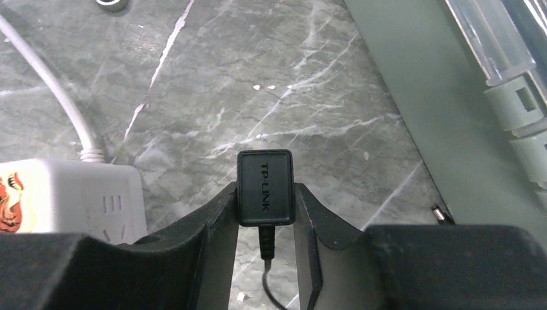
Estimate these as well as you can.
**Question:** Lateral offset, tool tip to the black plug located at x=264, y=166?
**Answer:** Estimate: 1 mm left.

